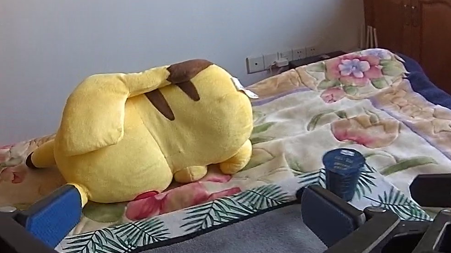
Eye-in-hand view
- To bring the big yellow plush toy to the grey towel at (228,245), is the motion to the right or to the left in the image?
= right
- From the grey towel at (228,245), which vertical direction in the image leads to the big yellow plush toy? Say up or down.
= up
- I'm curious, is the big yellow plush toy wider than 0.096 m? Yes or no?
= Yes
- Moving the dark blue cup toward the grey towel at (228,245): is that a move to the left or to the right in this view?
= left
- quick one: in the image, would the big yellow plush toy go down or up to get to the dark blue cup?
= down
